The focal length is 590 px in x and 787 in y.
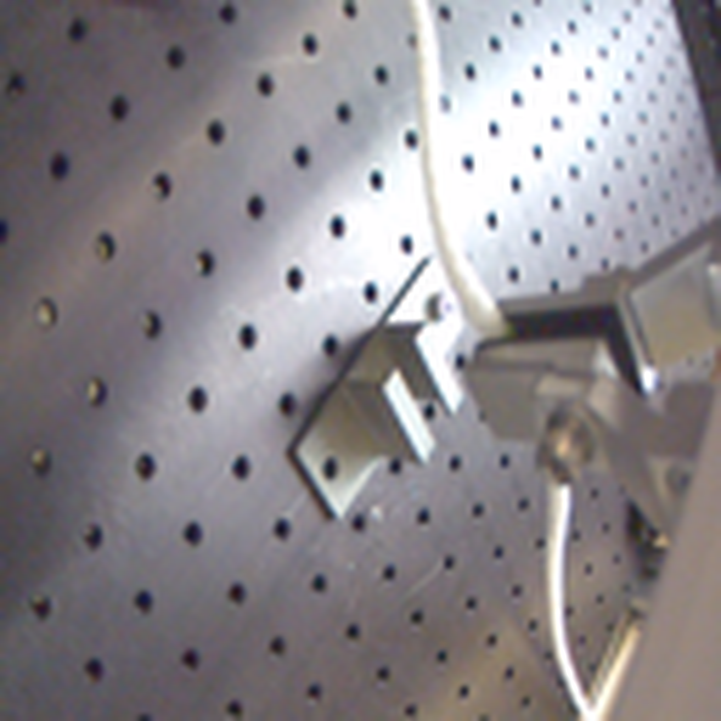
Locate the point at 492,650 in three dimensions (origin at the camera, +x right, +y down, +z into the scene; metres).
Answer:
(0.064, 0.109, 0.283)

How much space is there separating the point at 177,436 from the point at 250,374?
0.03 m

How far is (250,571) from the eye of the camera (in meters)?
0.21

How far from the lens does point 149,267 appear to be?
18.2 centimetres

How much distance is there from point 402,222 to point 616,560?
236 millimetres

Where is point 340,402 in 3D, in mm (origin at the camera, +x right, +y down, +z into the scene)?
(-9, 11, 222)

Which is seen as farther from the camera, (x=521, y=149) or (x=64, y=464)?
(x=521, y=149)

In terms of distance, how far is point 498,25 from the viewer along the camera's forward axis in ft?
0.91

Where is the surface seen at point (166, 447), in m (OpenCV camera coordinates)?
(-0.066, 0.020, 0.187)

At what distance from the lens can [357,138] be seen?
0.749 ft

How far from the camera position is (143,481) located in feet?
0.60

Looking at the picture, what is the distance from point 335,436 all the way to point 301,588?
4.6cm

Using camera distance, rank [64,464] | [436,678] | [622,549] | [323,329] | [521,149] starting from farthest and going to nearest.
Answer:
[622,549] → [521,149] → [436,678] → [323,329] → [64,464]

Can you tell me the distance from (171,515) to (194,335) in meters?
0.05

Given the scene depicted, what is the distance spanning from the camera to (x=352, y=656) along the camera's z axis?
233 mm

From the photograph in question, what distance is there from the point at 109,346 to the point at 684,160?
16.60 inches

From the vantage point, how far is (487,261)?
273 mm

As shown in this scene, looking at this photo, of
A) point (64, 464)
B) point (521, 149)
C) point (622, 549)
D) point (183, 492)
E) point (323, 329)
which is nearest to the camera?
point (64, 464)

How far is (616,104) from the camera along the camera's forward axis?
34.7cm

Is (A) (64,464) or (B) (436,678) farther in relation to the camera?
(B) (436,678)

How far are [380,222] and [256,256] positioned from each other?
0.06m

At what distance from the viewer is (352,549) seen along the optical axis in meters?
0.23
